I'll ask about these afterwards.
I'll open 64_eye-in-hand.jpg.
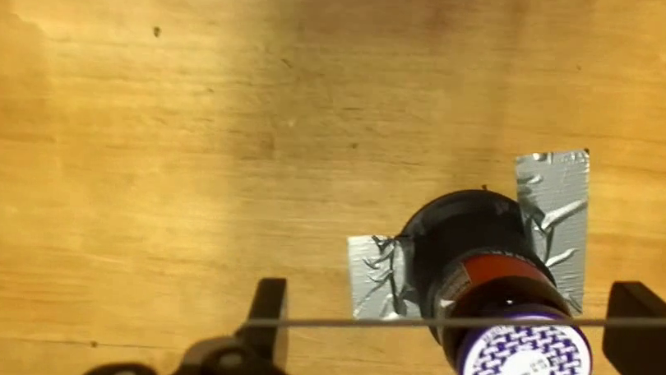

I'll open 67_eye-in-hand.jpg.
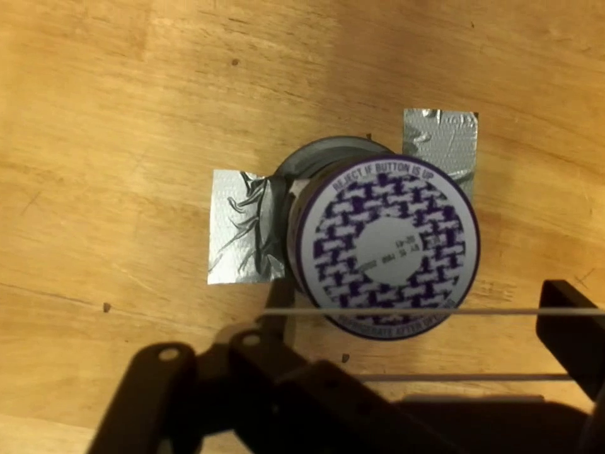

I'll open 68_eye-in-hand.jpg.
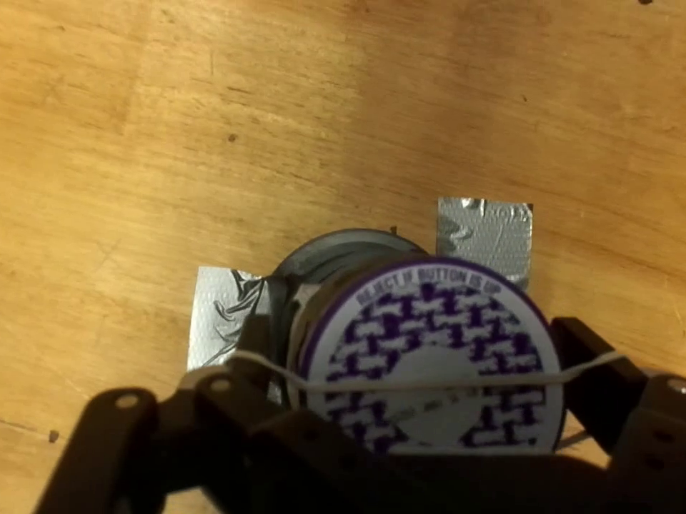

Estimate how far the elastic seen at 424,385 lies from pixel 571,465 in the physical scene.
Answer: about 0.043 m
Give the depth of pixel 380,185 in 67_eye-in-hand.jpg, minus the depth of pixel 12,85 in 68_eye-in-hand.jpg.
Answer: -0.097 m
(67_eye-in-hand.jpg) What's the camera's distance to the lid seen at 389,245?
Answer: about 0.151 m
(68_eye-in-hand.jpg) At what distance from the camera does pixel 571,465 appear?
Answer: about 0.096 m
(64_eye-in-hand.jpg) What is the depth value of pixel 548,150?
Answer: about 0.399 m
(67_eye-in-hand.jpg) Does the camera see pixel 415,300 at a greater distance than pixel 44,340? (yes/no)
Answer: no
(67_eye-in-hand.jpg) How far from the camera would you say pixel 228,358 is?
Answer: about 0.113 m
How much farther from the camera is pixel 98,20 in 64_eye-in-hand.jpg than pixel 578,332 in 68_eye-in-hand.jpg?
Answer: 0.226 m
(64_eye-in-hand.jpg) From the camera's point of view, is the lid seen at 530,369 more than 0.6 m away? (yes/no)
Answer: no
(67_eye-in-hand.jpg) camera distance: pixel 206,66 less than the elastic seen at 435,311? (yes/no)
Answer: no
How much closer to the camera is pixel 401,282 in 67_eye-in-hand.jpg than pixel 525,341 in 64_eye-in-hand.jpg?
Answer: 0.130 m
